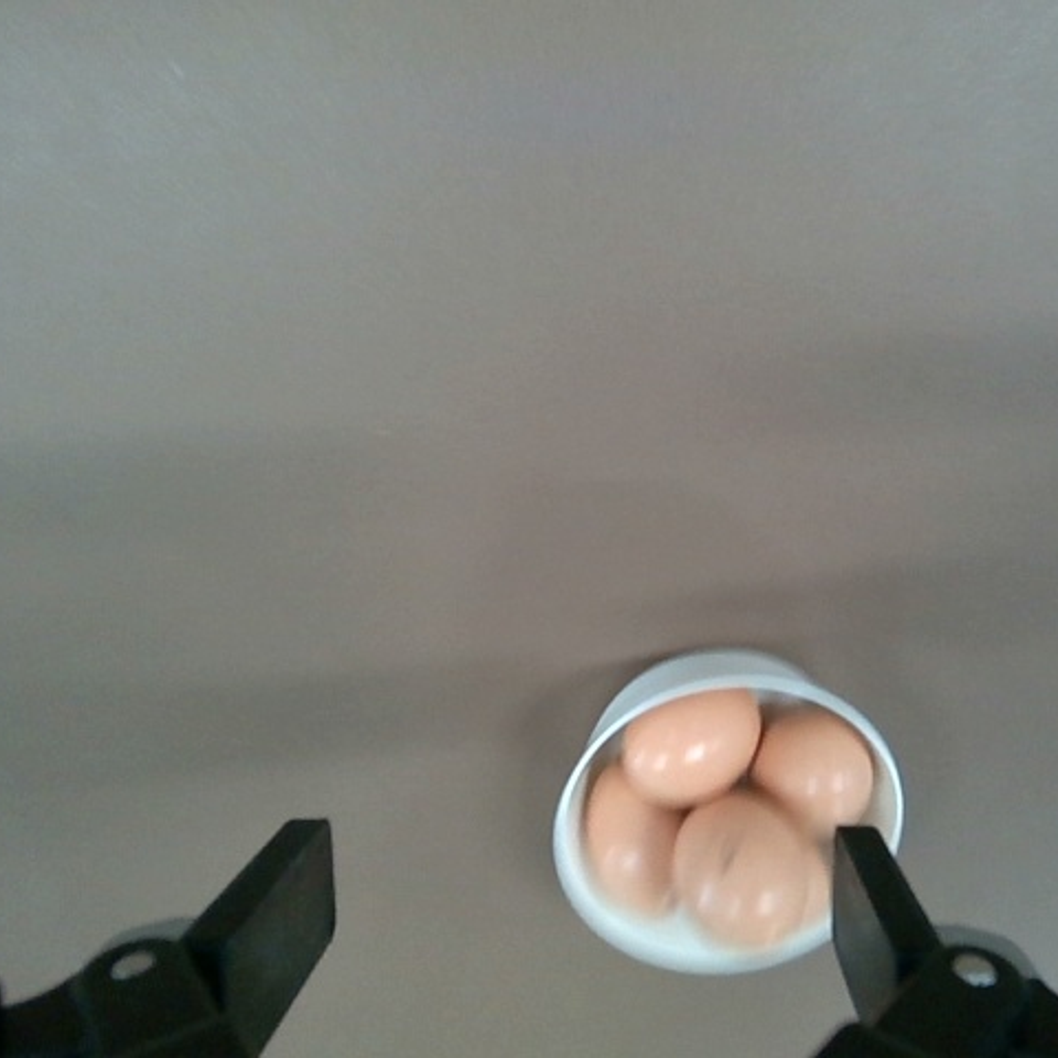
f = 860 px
Prompt: how far apart the bowl at (668,942) and the brown egg at (688,750)
Measure in cm. No need to be exact.
Response: 8

Prompt: how long is the thing, the brown egg at (688,750)
Measure in cm. No need to be exact.
Response: 5

Prompt: I'm wondering whether the brown egg at (688,750) is less wide than 2 centimetres.
Response: No

